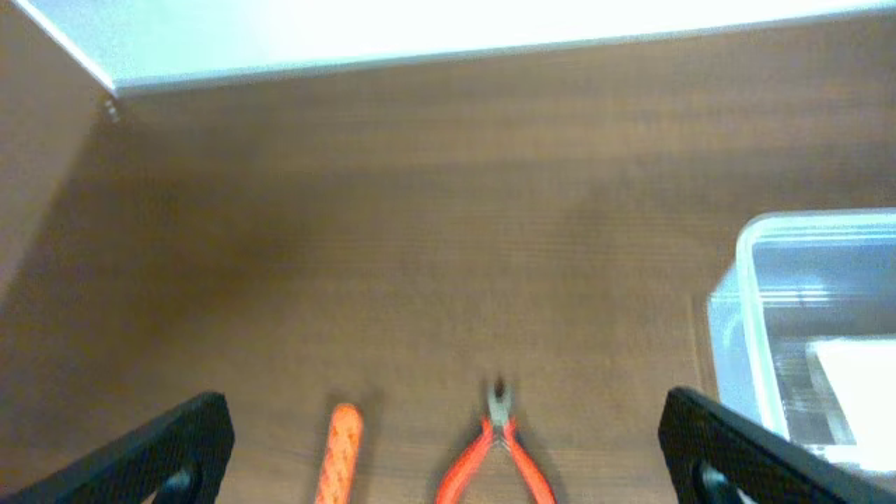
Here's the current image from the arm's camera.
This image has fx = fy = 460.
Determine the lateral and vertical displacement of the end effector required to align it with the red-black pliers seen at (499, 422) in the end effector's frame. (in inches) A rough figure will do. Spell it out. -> Right: one inch; down: seven inches.
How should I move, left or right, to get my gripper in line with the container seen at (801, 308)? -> Right.
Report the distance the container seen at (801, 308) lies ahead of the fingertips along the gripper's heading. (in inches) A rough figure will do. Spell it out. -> Eight inches.
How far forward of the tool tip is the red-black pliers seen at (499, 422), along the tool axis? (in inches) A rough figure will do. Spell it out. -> Six inches.
